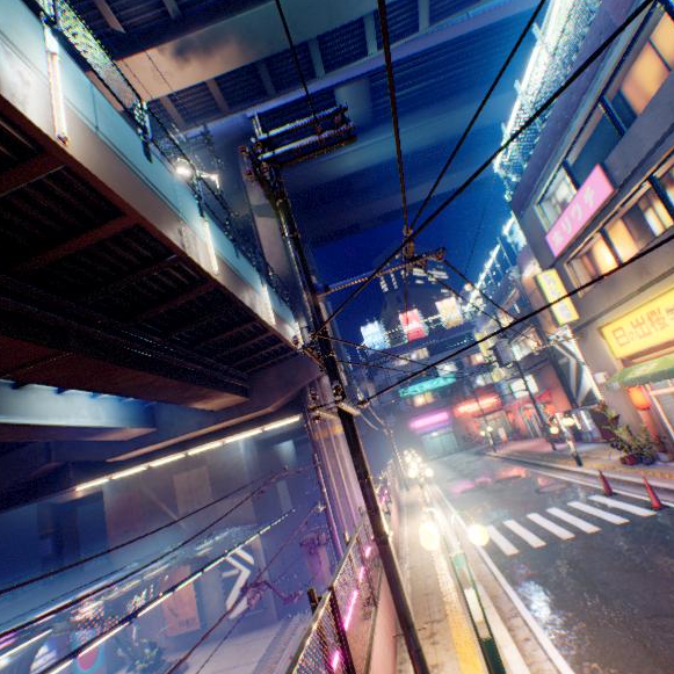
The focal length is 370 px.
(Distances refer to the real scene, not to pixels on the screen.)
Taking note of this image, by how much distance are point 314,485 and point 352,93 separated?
227 ft

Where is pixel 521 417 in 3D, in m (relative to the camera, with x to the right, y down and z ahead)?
(17.70, 7.75, 34.98)

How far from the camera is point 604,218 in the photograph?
12.5m

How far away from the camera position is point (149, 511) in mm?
29610

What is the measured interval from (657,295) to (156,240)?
14.8m

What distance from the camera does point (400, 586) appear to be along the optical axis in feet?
15.7

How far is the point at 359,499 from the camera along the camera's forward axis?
60.5 feet

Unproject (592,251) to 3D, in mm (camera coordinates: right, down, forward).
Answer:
(10051, -3343, 14530)

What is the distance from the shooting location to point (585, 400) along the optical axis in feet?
72.5

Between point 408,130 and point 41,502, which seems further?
point 41,502

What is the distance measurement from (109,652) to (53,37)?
3550 centimetres

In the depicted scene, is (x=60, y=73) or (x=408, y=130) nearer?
(x=60, y=73)

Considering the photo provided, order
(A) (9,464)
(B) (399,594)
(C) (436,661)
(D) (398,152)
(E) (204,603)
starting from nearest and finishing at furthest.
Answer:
(D) (398,152) → (B) (399,594) → (C) (436,661) → (A) (9,464) → (E) (204,603)

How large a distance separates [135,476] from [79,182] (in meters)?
30.0

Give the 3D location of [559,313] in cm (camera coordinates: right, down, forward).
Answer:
(964, -97, 1589)

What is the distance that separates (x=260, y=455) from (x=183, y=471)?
6.36m

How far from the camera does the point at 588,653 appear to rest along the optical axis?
17.3 ft

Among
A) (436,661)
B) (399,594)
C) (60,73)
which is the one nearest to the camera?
(399,594)

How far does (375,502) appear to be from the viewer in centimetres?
510

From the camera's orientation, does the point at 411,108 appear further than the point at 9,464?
Yes

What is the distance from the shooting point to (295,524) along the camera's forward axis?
35.7m

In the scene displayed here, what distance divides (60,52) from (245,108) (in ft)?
60.1

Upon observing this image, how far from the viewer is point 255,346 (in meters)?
17.9
